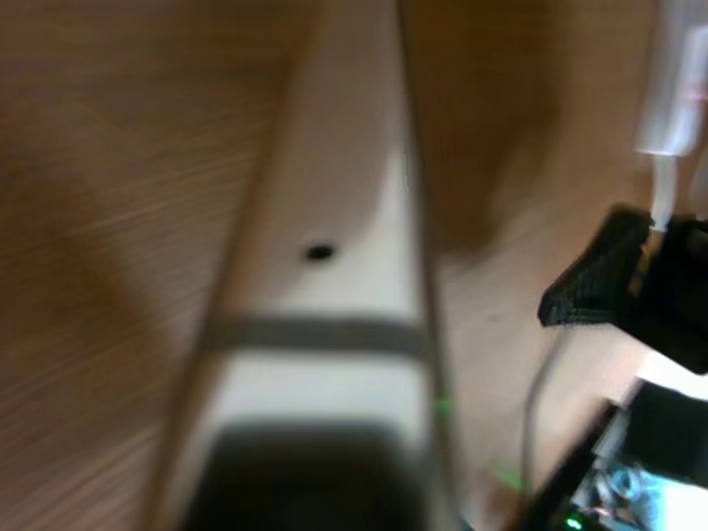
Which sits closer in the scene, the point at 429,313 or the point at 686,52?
the point at 429,313

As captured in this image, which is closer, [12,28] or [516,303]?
[12,28]

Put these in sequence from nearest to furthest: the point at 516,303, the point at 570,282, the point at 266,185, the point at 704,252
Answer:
the point at 266,185
the point at 570,282
the point at 704,252
the point at 516,303

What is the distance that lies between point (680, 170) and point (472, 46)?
449mm

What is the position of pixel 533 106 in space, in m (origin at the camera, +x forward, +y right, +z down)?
(0.264, 0.100, -0.088)

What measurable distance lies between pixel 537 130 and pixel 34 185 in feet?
0.819

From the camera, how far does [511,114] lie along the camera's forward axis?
9.83 inches

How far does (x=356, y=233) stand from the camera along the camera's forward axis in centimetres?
19.3

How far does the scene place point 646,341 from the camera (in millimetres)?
247

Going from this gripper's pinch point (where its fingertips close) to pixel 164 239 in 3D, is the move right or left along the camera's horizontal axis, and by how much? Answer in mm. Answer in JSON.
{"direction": "left", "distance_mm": 56}

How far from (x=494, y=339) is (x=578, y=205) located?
0.125 metres

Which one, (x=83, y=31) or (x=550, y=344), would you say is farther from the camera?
(x=550, y=344)

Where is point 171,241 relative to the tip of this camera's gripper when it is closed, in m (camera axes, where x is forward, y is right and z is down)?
(0.045, -0.054, -0.041)

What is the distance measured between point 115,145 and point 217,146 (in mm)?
28

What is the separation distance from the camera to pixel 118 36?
11.7cm

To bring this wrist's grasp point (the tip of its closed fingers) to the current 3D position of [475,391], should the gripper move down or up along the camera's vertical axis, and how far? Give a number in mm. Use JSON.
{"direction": "down", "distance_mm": 48}

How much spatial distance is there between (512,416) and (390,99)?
0.920ft

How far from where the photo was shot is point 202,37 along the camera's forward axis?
5.15 inches

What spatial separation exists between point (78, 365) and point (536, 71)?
9.89 inches

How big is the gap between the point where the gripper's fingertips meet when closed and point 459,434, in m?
0.234

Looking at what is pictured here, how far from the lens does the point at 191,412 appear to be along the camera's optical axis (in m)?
0.161

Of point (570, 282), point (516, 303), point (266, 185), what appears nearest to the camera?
point (266, 185)

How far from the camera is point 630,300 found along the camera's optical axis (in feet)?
0.803

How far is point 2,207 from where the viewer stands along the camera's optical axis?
110 mm

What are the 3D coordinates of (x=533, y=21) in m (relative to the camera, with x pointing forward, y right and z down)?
(0.242, 0.092, -0.125)

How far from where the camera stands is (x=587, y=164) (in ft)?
1.108

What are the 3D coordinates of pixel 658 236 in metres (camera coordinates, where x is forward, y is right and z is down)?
(0.239, 0.156, -0.015)
